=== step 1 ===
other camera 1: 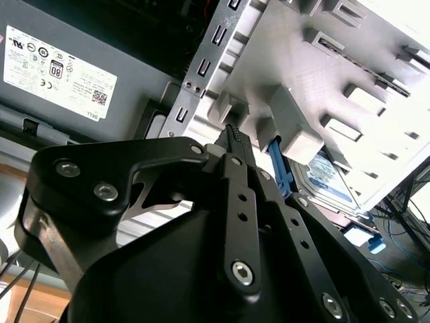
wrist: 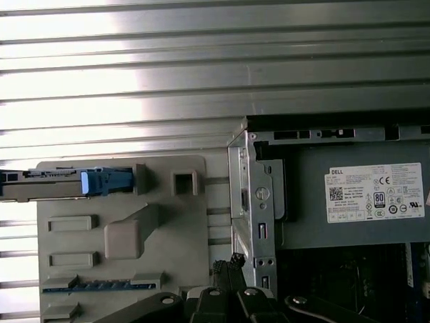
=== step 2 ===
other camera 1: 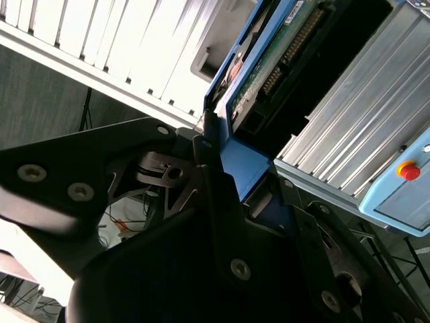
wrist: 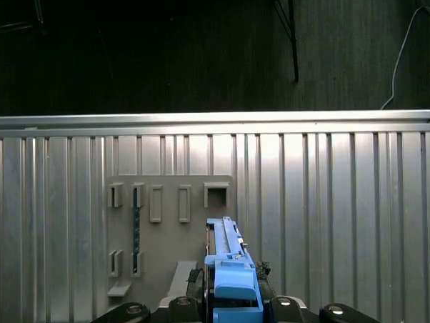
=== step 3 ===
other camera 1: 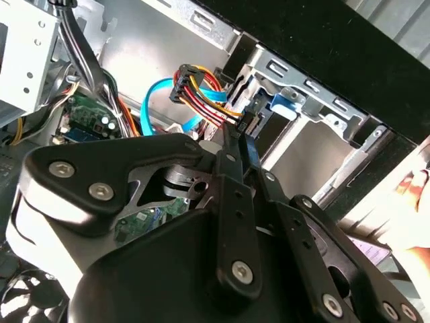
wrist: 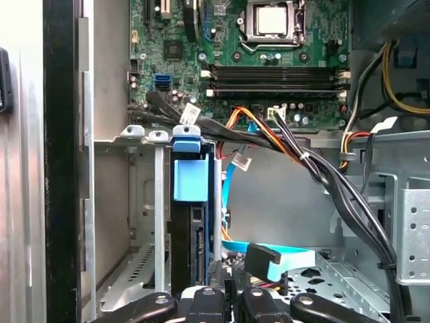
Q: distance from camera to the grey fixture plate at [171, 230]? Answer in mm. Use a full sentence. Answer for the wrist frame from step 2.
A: By my estimate, the grey fixture plate at [171, 230] is 457 millimeters from the camera.
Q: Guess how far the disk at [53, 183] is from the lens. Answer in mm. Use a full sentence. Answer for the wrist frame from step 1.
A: The range from the camera to the disk at [53, 183] is 212 millimeters.
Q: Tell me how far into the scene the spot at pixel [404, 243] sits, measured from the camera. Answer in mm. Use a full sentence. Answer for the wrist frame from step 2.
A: Relative to the camera, the spot at pixel [404, 243] sits at a depth of 471 millimeters.
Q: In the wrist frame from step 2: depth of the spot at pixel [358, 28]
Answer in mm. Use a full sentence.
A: The spot at pixel [358, 28] sits 1276 millimeters from the camera.
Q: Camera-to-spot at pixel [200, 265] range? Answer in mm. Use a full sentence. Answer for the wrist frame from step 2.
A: The depth at the spot at pixel [200, 265] is 458 millimeters.
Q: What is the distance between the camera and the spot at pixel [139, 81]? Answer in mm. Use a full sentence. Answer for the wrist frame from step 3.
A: In camera coordinates, the spot at pixel [139, 81] has a depth of 312 millimeters.
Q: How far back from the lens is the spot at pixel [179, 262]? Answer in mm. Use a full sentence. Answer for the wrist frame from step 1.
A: Relative to the camera, the spot at pixel [179, 262] sits at a depth of 361 millimeters.
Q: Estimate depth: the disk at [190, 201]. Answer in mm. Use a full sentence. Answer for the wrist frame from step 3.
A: By my estimate, the disk at [190, 201] is 182 millimeters from the camera.
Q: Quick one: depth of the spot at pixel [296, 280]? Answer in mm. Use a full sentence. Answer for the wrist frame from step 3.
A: By my estimate, the spot at pixel [296, 280] is 274 millimeters from the camera.
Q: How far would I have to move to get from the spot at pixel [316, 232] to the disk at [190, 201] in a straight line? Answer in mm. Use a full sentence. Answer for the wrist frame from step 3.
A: The disk at [190, 201] lies at a distance from the spot at pixel [316, 232] of about 220 millimeters.
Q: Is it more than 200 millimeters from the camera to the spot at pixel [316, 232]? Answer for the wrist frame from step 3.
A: yes
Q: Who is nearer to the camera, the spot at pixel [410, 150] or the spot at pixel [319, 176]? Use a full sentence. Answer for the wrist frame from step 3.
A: Comparing how far the spot at pixel [410, 150] and the spot at pixel [319, 176] are from the camera, the nearer is the spot at pixel [410, 150].
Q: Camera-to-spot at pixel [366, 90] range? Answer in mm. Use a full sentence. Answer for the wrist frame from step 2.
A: The photo places the spot at pixel [366, 90] at a depth of 1267 millimeters.
